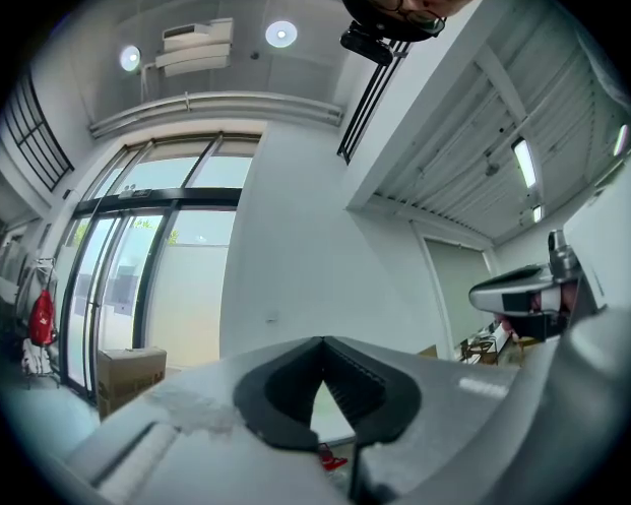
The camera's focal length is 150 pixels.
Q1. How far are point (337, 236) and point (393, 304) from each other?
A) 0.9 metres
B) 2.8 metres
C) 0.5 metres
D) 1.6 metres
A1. A

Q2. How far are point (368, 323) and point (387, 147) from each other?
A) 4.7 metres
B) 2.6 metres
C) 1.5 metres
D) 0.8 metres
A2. C

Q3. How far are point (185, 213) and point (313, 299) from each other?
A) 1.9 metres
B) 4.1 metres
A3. A

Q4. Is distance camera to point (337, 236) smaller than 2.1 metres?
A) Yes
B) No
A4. A

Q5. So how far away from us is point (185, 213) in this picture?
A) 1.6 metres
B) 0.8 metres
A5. A

